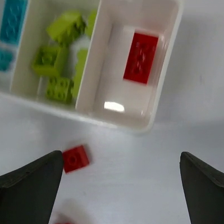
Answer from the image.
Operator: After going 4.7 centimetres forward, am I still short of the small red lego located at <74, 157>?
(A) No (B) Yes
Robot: B
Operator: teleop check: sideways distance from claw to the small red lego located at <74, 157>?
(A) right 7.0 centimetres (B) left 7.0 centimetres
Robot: B
